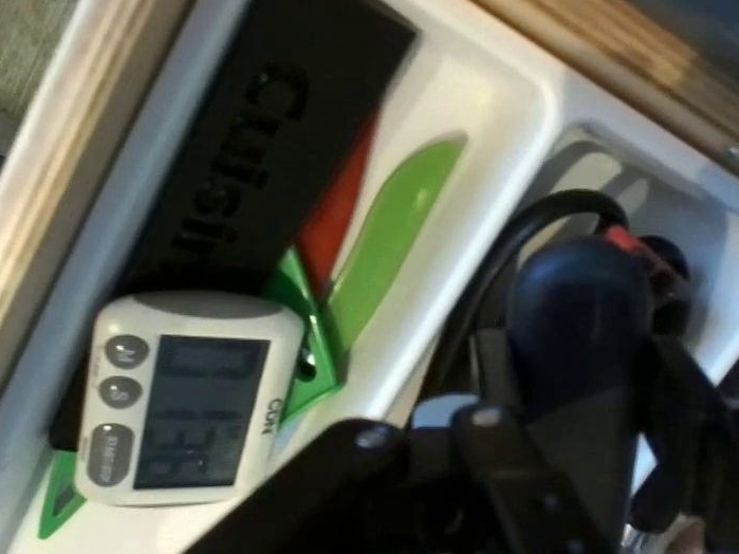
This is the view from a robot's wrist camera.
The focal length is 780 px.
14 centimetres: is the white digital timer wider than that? no
